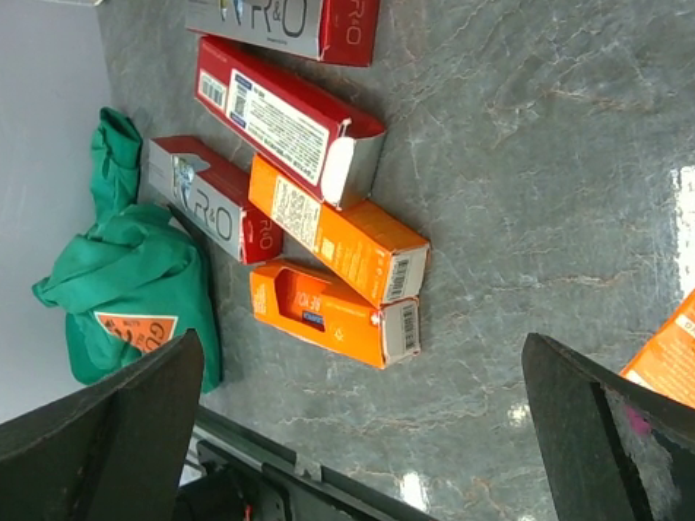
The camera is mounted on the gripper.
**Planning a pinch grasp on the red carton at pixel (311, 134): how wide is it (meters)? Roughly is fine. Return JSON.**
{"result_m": 0.06}

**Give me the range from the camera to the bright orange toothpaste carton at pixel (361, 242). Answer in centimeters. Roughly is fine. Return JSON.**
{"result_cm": 34}

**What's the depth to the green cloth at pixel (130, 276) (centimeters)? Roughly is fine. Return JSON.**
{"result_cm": 54}

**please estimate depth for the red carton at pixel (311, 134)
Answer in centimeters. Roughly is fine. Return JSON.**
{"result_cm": 35}

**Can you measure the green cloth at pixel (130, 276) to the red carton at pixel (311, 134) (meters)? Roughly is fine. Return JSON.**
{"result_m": 0.29}

